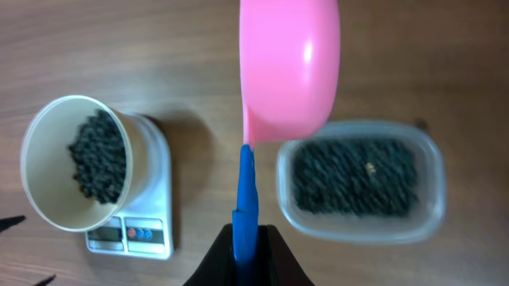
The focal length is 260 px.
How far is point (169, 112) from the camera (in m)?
0.400
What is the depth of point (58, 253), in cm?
44.9
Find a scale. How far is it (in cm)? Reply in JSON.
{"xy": [133, 235], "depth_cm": 39.0}
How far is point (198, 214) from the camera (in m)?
0.385
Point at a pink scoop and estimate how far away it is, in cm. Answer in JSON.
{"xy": [289, 27], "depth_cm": 10.4}
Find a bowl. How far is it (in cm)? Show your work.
Location: (324, 226)
Endpoints: (277, 182), (445, 182)
Span in the image = 445 − 277 = 168 px
Actual span ≈ 16.5 cm
Distance = focal length × actual span ÷ span in the image = 260 × 16.5 ÷ 168 = 25.5 cm
